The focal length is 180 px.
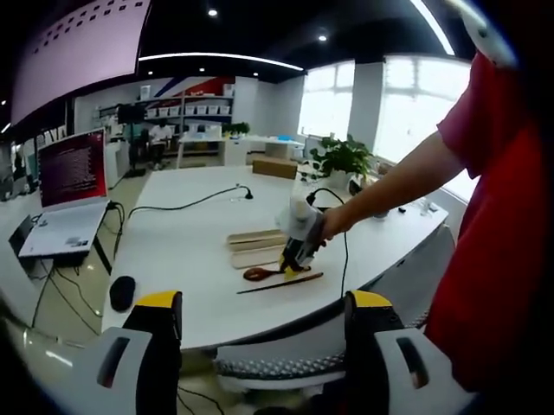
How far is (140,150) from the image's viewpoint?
3.710 metres

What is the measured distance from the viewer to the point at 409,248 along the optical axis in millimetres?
595

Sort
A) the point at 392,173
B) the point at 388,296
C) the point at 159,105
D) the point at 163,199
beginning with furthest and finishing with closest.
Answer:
the point at 159,105
the point at 163,199
the point at 388,296
the point at 392,173

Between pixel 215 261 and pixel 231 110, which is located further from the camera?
pixel 231 110

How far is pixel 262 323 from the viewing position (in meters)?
0.318

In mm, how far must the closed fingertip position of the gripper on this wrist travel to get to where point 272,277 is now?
336

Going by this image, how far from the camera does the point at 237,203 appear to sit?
0.790m

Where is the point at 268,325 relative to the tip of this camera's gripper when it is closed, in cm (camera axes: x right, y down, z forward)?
(-0.2, 18.3, 19.2)

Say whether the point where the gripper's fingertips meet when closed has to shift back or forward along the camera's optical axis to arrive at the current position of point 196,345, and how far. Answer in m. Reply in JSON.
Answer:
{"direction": "forward", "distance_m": 0.124}

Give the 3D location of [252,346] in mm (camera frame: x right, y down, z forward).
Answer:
(-33, 246, 261)

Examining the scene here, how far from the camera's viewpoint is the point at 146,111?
414.6 centimetres

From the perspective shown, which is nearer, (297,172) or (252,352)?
(252,352)

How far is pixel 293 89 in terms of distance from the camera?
4.516 metres

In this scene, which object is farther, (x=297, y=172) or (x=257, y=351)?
(x=297, y=172)

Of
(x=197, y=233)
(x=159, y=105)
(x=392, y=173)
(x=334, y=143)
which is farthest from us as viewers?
(x=159, y=105)

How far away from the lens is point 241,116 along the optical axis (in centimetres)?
538.2

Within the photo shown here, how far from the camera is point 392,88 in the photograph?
1915mm

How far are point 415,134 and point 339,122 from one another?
1.701 meters

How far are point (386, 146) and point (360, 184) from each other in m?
1.830

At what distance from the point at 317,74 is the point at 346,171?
12.958ft

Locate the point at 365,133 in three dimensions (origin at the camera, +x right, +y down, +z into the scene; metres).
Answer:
(1.592, -1.270, 2.600)

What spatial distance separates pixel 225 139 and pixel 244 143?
35.9 centimetres

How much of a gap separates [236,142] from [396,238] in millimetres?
3041

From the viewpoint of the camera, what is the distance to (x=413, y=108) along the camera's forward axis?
5.576ft

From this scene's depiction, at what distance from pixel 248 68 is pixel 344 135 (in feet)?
13.372

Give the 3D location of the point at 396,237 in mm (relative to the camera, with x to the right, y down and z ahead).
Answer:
(555, 125, 671)

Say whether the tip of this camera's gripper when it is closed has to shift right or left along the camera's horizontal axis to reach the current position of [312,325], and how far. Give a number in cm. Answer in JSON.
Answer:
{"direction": "right", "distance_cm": 9.3}
